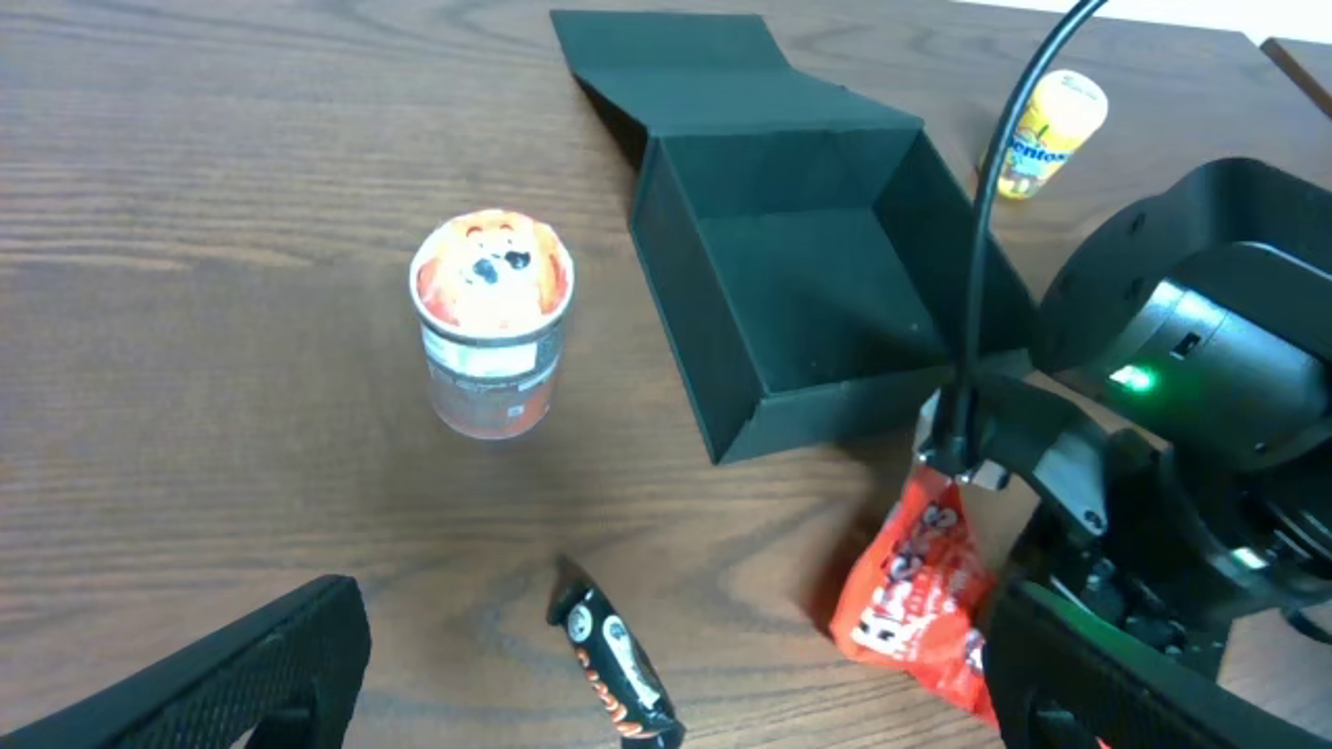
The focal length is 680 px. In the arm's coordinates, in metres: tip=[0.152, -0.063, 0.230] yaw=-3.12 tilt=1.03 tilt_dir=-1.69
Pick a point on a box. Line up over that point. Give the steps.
Box: at (802, 219)
Where the gripper would land: (539, 735)
Error right in the picture ≈ 0.152 m
Error up in the picture ≈ 0.338 m
Picture right, in the arm's axes = (cos(yaw), sin(yaw)) = (cos(-3.12), sin(-3.12)) = (-1.000, -0.022)
Picture up, in the arm's axes = (-sin(yaw), cos(yaw)) = (0.022, -1.000)
Move = error right * picture right + error up * picture up = 0.152 * (-1.000, -0.022) + 0.338 * (0.022, -1.000) = (-0.145, -0.341) m
Goal = tip + move = (0.152, -0.063) + (-0.145, -0.341) = (0.007, -0.404) m
Length of the move = sqrt((-0.145)^2 + (-0.341)^2) = 0.371 m
Lined up already (within 0.02 m)? 0.371 >= 0.02, so no
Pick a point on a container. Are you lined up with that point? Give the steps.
Container: at (492, 263)
Where the gripper would land: (539, 735)
Error right in the picture ≈ -0.047 m
Error up in the picture ≈ 0.179 m
Picture right, in the arm's axes = (cos(yaw), sin(yaw)) = (cos(-3.12), sin(-3.12)) = (-1.000, -0.022)
Picture up, in the arm's axes = (-sin(yaw), cos(yaw)) = (0.022, -1.000)
Move = error right * picture right + error up * picture up = -0.047 * (-1.000, -0.022) + 0.179 * (0.022, -1.000) = (0.051, -0.178) m
Goal = tip + move = (0.152, -0.063) + (0.051, -0.178) = (0.203, -0.241) m
Length of the move = sqrt(0.051^2 + (-0.178)^2) = 0.185 m
Lined up (within 0.02 m)? 0.185 >= 0.02, so no
